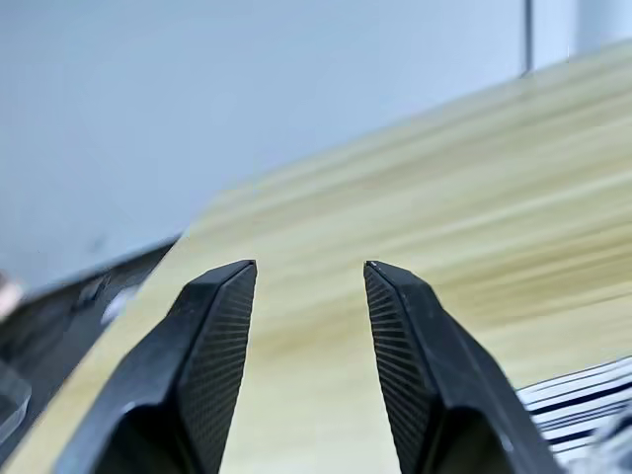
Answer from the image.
distance from camera to the striped T-shirt at (584, 395) ... 16.7 cm.
the spot at pixel (557, 262) → the striped T-shirt at (584, 395) length ... 11.9 cm.
farther from viewpoint the spot at pixel (564, 199) vs the spot at pixel (574, 415) ... The spot at pixel (564, 199).
